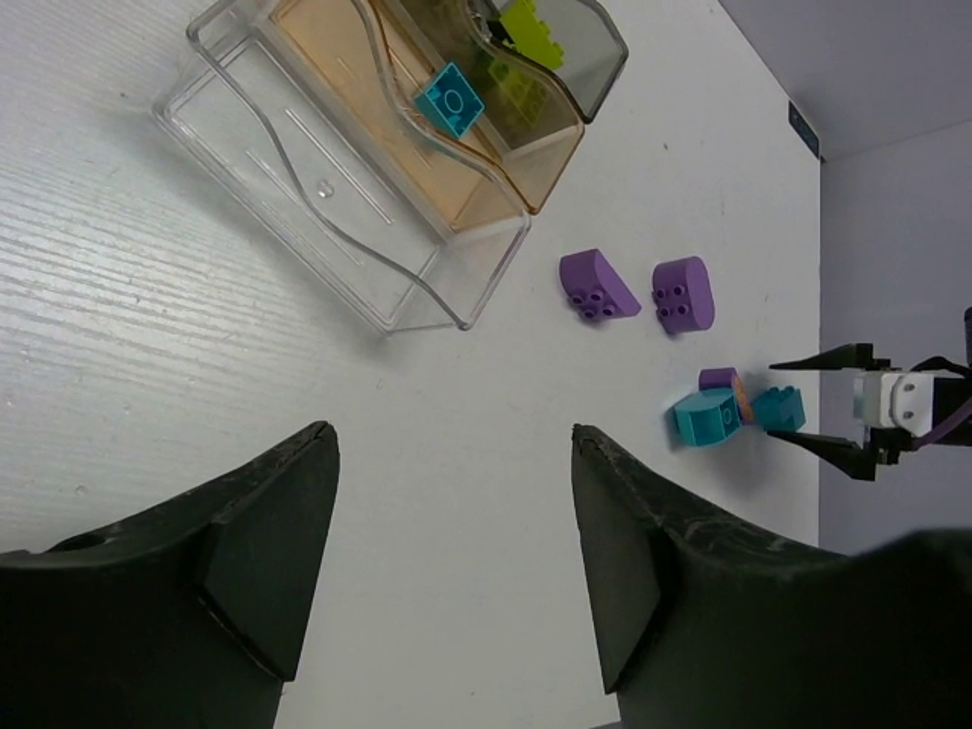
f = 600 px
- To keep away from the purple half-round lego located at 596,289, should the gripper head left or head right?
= left
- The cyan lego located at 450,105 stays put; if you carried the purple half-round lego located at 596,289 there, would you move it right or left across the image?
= left
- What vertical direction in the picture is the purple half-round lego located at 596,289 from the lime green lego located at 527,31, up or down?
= down
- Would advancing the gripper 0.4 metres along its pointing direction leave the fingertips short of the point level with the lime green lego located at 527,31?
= No.
